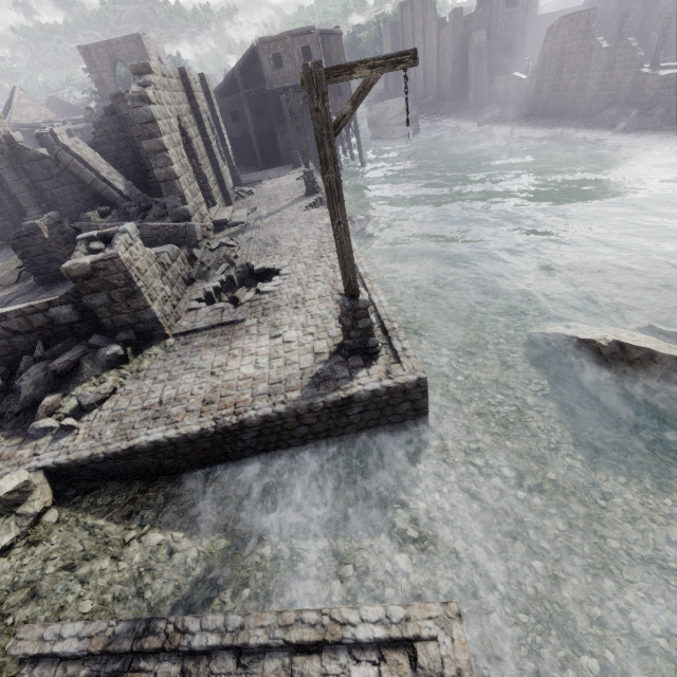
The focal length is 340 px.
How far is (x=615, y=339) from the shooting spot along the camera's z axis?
22.4 feet

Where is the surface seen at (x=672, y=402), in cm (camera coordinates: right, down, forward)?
(662, 127, 672)

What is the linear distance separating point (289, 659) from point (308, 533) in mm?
1866

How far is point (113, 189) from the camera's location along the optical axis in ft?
62.9

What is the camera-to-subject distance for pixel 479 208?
61.3 feet

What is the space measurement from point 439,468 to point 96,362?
26.0 feet

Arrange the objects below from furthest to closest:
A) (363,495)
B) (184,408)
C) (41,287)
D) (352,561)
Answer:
1. (41,287)
2. (184,408)
3. (363,495)
4. (352,561)

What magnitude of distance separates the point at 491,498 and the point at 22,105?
172 ft

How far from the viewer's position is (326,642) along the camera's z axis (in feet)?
12.5

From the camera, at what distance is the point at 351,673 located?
3.69m

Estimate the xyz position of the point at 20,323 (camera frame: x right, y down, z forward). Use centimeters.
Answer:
(-787, -38, 838)

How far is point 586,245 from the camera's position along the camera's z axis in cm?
1334

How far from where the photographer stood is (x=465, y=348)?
931 centimetres

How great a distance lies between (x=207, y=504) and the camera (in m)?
6.15

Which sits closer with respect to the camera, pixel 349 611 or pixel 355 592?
pixel 349 611

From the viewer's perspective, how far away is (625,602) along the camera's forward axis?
470cm

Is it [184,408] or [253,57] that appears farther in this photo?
[253,57]

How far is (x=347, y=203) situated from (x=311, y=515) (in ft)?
66.3

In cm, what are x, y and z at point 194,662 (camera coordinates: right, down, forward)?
(-169, 380, 397)

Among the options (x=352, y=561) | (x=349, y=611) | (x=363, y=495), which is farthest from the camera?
(x=363, y=495)

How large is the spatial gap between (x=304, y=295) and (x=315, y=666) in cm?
763

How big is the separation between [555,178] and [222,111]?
2850cm
